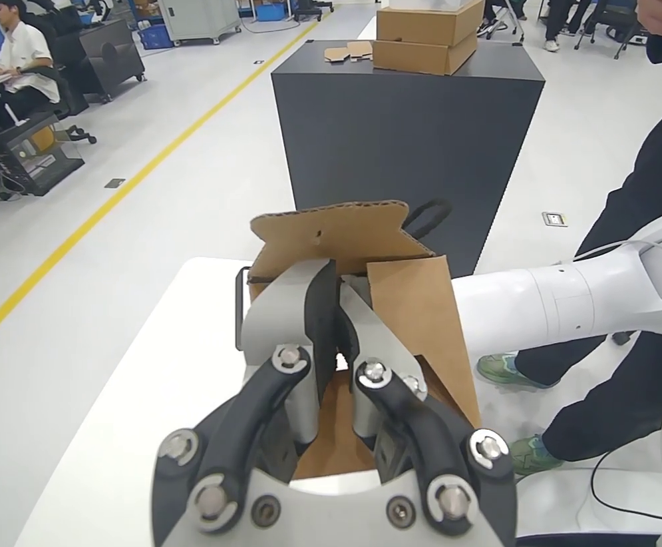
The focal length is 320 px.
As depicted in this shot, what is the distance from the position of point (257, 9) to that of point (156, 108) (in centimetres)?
355.7

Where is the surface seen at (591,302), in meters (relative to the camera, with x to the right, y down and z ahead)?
(0.252, 0.027, 0.294)

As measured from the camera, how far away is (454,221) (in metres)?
1.145

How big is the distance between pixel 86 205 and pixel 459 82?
2446mm

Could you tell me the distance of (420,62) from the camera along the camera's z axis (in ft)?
2.751

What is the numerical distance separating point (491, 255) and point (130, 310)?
1.811 m

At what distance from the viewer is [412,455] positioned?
0.226ft

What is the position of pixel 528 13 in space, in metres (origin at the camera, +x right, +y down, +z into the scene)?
(3.111, -4.108, 4.831)

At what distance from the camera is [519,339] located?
0.309 m

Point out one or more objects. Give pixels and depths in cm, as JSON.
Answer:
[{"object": "black stand", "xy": [409, 118], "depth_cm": 92.9}]

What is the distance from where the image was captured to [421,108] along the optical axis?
0.904 metres

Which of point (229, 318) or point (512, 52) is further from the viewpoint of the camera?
point (512, 52)

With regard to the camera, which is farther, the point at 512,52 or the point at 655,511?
the point at 512,52

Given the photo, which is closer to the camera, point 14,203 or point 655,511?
point 655,511

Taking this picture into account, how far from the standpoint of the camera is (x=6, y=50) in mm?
2301

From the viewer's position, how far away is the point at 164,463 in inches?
2.63

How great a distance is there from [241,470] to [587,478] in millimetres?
959

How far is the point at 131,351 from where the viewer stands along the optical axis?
0.589m
